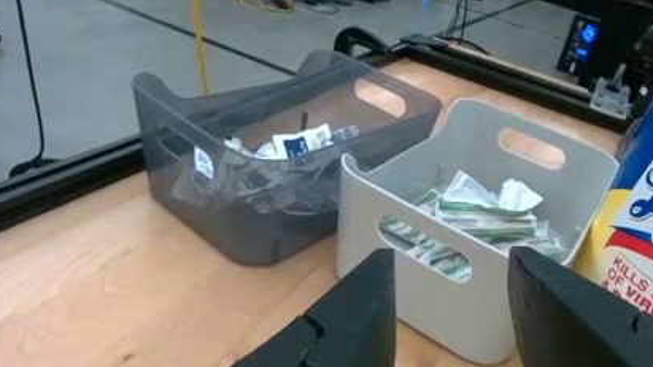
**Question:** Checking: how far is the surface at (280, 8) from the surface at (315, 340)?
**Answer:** 373.5 cm

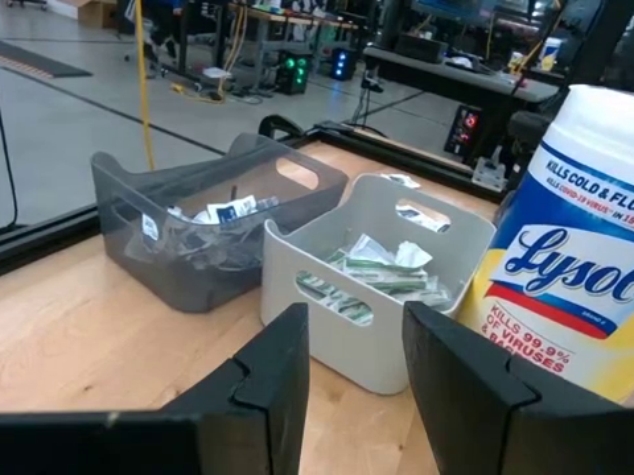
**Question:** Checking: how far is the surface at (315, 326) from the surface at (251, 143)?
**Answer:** 24.0 cm

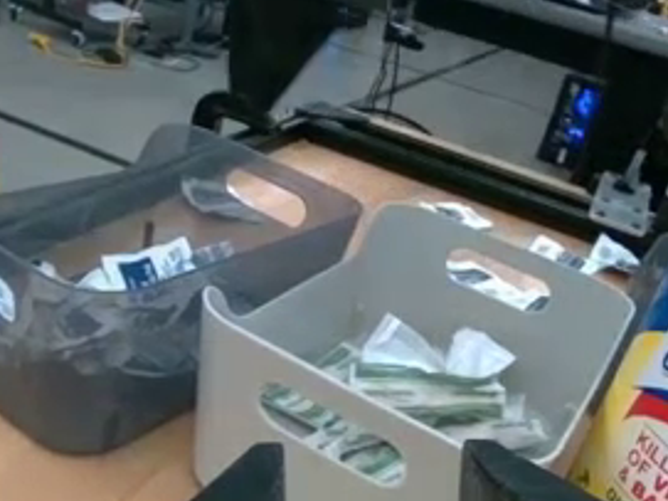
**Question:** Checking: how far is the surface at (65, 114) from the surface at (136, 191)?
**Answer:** 266.5 cm

